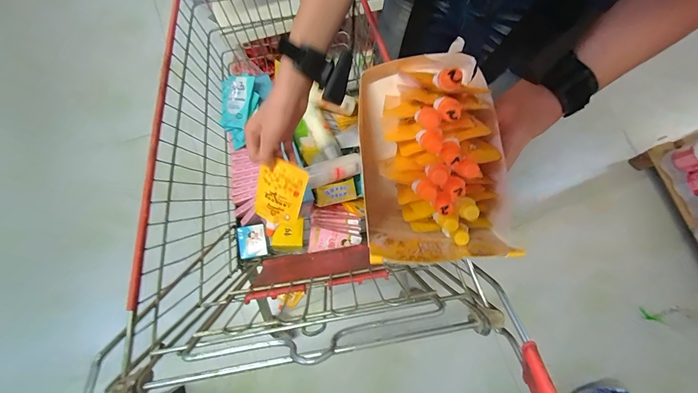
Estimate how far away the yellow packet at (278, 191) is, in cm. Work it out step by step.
Edges: (279, 157), (279, 224)
Real span ≈ 9.9 cm
Apparent span = 224 − 157 = 67 px
Focal length ≈ 330 px
Distance from the camera = focal length × real span / apparent span = 330 × 9.9 / 67 = 48.8 cm
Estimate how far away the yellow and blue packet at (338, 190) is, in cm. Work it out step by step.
Edges: (314, 200), (355, 188)
Real span ≈ 9.0 cm
Apparent span = √((355 − 314)² + (200 − 188)²) = 43 px
Distance from the camera = focal length × real span / apparent span = 330 × 9.0 / 43 = 69.1 cm
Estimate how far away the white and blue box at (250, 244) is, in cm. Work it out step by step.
Edges: (249, 225), (254, 258)
Real span ≈ 7.4 cm
Apparent span = √((254 − 249)² + (258 − 225)²) = 33 px
Distance from the camera = focal length × real span / apparent span = 330 × 7.4 / 33 = 74.0 cm
